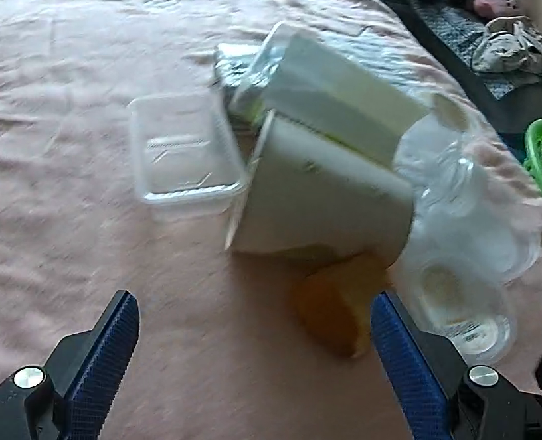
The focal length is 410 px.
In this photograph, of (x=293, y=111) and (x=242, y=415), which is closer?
(x=242, y=415)

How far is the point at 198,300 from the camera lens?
19.5 cm

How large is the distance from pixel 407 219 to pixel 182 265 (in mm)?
116

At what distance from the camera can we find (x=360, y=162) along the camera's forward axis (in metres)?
0.20

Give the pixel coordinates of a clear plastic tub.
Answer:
(184,156)

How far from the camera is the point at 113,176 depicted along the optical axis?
23.4cm

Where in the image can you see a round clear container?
(466, 312)

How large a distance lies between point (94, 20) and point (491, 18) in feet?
3.83

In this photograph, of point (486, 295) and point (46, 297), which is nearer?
point (46, 297)

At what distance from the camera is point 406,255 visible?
0.24 metres

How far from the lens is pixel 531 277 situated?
250 millimetres

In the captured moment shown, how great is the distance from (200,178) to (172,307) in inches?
3.51

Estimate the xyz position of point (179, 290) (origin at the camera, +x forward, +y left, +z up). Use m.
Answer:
(0.196, 0.045, -0.035)

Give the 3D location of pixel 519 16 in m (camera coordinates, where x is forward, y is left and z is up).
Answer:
(0.966, -0.770, 0.599)

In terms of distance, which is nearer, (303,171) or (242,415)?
(242,415)

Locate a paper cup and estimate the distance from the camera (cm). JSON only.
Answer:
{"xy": [320, 199], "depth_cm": 18.5}

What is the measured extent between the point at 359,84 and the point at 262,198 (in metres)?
0.11

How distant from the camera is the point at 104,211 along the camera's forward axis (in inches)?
8.52

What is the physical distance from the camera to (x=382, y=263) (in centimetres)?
20.0

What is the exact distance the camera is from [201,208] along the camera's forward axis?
0.23 metres

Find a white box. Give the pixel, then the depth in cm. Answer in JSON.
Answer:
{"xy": [340, 99], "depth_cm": 25.6}
